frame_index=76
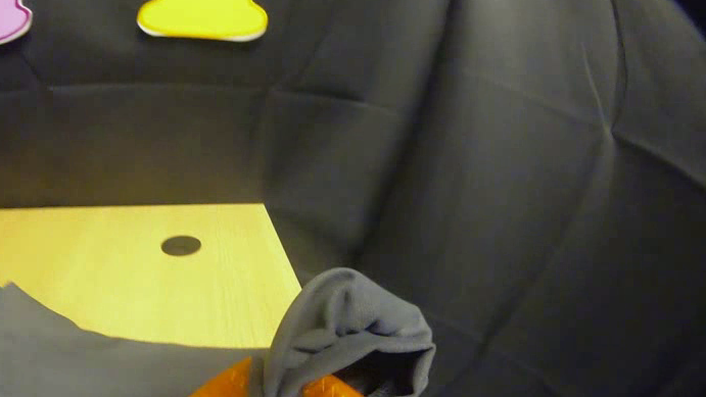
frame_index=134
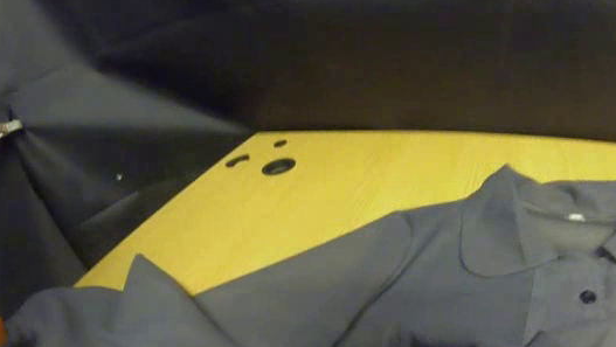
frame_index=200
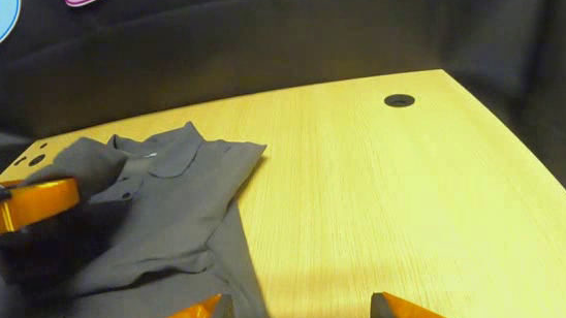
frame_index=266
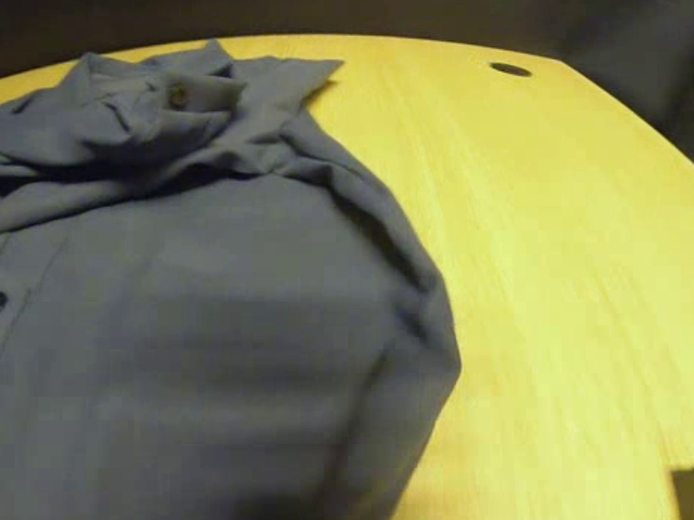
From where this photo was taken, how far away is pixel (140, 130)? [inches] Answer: 8.7 inches
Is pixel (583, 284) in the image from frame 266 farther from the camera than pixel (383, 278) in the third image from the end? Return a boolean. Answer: False
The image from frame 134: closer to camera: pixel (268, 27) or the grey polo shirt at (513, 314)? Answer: The grey polo shirt at (513, 314)
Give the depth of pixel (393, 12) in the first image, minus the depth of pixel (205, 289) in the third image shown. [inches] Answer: 5.4 inches
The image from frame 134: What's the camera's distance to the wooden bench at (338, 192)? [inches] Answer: 18.9 inches
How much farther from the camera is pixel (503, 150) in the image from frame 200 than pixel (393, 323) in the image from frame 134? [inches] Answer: 2.7 inches
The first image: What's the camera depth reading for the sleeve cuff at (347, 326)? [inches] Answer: 5.2 inches
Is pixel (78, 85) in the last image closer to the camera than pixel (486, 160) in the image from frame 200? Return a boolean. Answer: False
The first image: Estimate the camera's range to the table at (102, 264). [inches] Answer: 10.8 inches
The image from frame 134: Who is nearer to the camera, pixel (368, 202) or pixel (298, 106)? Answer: Pixel (368, 202)
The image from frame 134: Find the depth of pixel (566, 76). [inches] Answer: 15.3 inches
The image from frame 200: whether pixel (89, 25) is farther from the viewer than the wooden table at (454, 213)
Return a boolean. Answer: True
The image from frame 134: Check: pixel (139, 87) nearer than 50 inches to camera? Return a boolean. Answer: True
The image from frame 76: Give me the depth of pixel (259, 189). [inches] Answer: 19.7 inches
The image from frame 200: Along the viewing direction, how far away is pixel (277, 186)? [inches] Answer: 15.6 inches
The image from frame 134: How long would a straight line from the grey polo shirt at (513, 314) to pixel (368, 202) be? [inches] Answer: 9.1 inches
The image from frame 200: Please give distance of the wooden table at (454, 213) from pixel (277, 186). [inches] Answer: 8.1 inches
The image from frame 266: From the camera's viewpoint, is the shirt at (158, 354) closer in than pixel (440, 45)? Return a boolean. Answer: True
